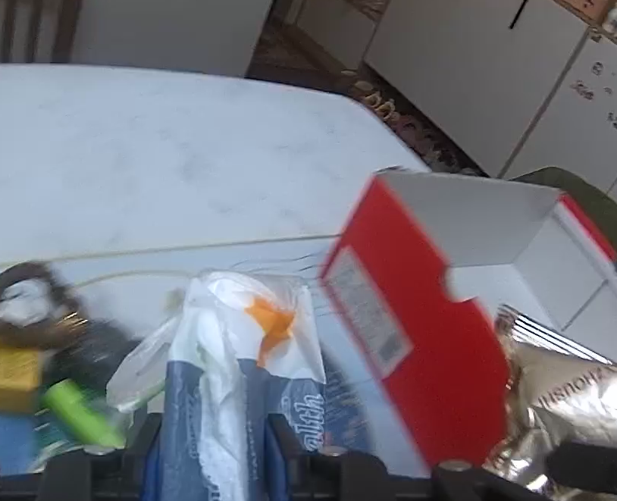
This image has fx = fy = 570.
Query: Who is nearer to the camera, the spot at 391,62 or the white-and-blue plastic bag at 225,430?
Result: the white-and-blue plastic bag at 225,430
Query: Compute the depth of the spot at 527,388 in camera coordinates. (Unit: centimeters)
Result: Approximately 21.8 cm.
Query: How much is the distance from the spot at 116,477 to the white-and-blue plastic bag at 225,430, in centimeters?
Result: The distance is about 3.6 cm.
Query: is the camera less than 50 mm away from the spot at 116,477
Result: nope
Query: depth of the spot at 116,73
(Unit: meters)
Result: I'd estimate 0.597 m.
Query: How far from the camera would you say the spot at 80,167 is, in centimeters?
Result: 45.2 cm or so.
